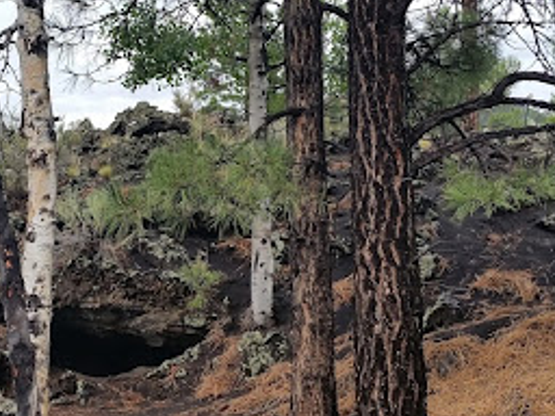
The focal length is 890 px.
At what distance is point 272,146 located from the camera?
672cm

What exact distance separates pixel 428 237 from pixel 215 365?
12.1 ft

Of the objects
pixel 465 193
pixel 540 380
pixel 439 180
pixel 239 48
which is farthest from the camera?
pixel 439 180

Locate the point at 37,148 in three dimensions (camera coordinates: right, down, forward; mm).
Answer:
(-1588, -397, 5800)

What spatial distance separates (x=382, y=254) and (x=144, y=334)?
627 centimetres

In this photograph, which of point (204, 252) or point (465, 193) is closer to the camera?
point (465, 193)

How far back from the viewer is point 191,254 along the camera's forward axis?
13598 millimetres

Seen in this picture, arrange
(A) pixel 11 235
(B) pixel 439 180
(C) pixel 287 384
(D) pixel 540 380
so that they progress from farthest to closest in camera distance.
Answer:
(B) pixel 439 180 > (C) pixel 287 384 > (D) pixel 540 380 > (A) pixel 11 235

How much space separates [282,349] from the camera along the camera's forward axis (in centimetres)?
1113

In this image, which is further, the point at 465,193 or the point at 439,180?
the point at 439,180

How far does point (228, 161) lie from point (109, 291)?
6.18m

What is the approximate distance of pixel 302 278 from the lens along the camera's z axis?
7499 millimetres

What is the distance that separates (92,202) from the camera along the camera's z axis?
21.5 ft

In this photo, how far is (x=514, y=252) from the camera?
12.1 metres

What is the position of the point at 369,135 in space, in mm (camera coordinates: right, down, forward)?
(672, -534, 6779)

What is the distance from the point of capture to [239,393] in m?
10.4

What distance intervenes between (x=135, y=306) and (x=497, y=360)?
17.3 ft

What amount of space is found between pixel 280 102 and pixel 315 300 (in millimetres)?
4108

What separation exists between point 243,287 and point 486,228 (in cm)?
357

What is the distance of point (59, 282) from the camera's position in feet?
39.8

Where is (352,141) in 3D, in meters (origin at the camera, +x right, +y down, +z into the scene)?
(0.55, -0.50, 6.89)

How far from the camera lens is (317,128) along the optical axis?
24.6 ft

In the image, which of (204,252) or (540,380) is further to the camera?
(204,252)
